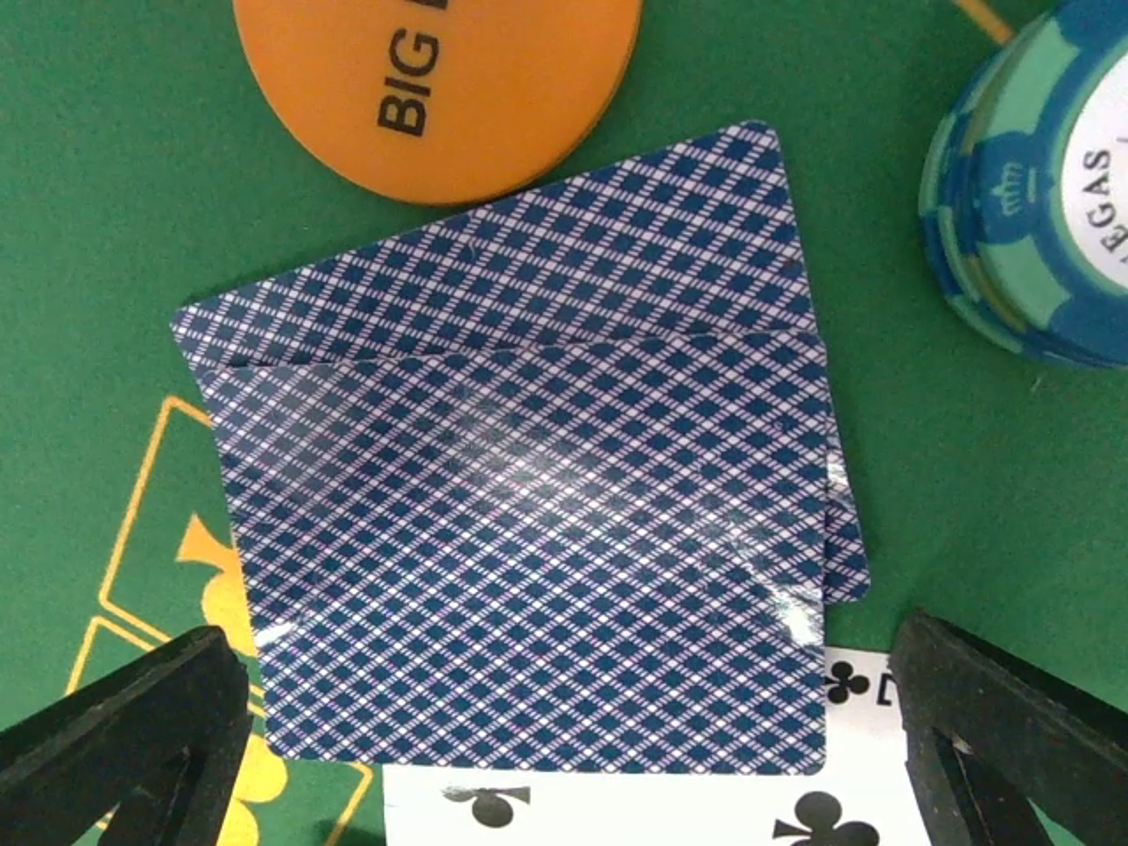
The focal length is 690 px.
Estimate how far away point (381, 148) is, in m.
0.083
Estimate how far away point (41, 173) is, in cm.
9.5
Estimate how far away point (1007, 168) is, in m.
0.065
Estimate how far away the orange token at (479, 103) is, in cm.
8.5
